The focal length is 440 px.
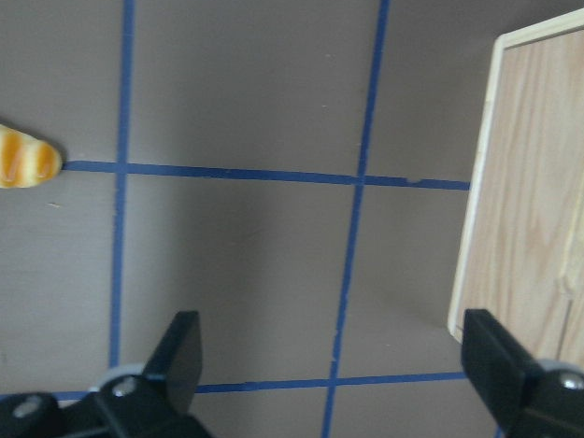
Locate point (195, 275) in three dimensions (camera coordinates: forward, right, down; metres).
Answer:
(0.453, -0.099, 0.059)

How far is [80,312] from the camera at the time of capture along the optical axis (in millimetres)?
440

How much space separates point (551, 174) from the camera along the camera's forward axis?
0.37 metres

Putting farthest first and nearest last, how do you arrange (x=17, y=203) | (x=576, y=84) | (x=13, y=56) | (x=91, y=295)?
1. (x=91, y=295)
2. (x=17, y=203)
3. (x=13, y=56)
4. (x=576, y=84)

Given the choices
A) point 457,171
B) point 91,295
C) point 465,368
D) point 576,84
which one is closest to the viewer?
point 465,368

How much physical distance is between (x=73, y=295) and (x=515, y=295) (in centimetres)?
42.7

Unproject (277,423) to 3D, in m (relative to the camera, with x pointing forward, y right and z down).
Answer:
(0.508, -0.016, 0.237)

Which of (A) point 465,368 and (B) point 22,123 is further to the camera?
(B) point 22,123

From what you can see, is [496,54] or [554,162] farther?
[496,54]

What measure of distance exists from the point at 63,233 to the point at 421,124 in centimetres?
37.7

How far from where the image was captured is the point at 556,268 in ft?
1.19

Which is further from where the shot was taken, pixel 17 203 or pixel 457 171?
pixel 457 171

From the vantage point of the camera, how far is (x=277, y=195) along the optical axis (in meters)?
0.45

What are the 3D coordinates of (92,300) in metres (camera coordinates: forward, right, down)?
(0.439, -0.199, 0.081)

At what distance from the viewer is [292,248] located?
0.47m

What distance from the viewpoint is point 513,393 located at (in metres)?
0.11

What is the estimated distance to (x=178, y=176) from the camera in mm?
430

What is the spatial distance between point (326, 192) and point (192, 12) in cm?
21.4

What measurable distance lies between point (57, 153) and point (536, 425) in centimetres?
42.0

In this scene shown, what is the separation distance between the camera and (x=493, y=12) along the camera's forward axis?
1.475 feet

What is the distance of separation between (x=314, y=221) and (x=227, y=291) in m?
0.12

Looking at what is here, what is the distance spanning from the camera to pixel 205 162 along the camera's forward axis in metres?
0.43

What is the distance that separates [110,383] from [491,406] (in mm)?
101
